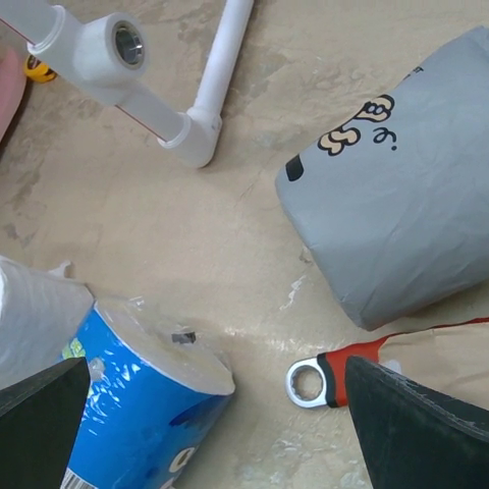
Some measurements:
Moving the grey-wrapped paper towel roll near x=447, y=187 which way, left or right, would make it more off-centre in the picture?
Right
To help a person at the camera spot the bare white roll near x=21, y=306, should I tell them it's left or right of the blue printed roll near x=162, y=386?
Left
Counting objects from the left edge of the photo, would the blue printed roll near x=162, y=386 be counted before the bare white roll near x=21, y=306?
No
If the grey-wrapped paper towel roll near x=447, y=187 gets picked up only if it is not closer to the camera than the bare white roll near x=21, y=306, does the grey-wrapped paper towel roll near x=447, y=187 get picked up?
No
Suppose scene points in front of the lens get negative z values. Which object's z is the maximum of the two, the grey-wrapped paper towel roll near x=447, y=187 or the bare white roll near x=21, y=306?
The grey-wrapped paper towel roll
